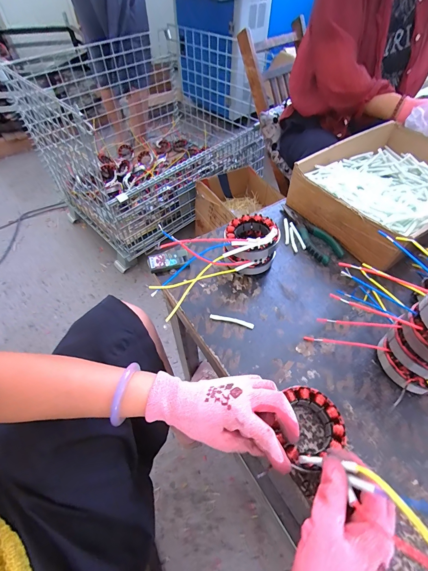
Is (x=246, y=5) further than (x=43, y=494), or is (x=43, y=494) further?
(x=246, y=5)

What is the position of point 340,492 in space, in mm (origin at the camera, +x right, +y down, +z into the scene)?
(109, 178, 245)

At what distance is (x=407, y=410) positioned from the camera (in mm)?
360

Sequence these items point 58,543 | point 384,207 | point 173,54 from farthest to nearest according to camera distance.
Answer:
point 173,54 > point 384,207 > point 58,543

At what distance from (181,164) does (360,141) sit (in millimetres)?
613

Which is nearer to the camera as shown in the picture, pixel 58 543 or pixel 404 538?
pixel 404 538

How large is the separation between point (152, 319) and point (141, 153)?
86.3cm

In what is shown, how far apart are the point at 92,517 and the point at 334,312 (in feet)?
1.419

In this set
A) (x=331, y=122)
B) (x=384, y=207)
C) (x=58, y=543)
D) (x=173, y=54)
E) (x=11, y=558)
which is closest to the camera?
(x=11, y=558)

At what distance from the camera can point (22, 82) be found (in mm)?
1096

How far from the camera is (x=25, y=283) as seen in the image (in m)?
1.197

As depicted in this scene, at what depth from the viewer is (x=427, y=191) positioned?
57.9 cm

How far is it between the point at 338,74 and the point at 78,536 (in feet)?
3.339

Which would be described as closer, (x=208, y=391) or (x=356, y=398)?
(x=208, y=391)

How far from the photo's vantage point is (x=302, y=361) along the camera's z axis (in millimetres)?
394

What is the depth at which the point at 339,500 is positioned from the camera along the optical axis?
241 mm

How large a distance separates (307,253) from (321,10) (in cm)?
65.8

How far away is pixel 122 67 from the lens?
1181 millimetres

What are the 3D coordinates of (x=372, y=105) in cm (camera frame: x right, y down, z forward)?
(39.5, -44.9, 70.8)

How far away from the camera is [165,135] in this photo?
1577 mm

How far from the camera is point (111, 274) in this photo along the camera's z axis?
1.194 metres

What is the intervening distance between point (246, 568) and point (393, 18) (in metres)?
1.398

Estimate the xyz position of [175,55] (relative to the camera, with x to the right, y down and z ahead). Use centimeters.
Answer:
(-18.9, -112.0, 138.4)
